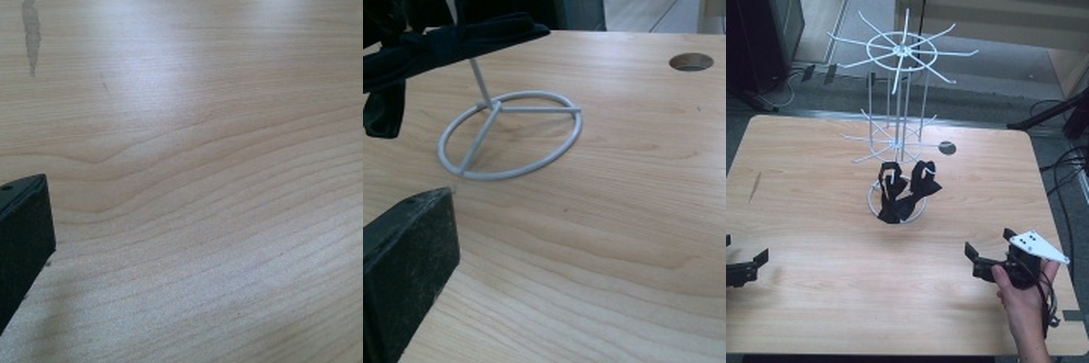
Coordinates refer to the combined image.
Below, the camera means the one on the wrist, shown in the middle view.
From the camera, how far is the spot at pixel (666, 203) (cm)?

21.8 centimeters

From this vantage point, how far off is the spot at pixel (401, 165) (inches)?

12.7 inches

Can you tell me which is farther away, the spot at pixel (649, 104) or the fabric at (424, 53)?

the spot at pixel (649, 104)

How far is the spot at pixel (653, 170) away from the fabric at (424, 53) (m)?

0.170 meters

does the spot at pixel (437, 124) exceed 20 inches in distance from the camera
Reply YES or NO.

NO

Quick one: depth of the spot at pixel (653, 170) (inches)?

9.6 inches

